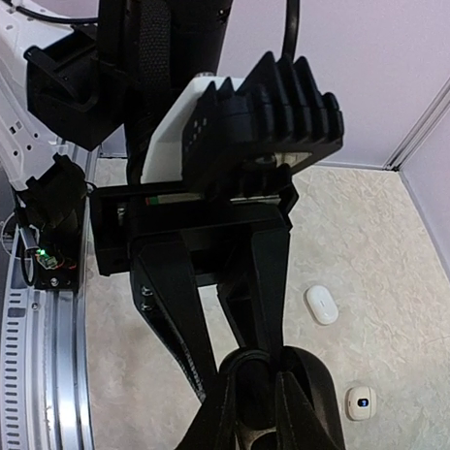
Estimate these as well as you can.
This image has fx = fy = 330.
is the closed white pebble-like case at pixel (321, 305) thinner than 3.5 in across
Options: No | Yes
Yes

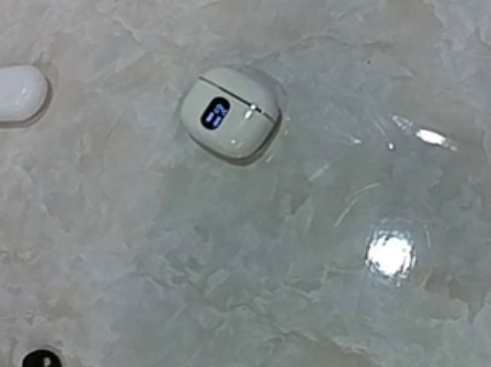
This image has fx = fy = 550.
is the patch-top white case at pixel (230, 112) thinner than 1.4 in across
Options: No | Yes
No

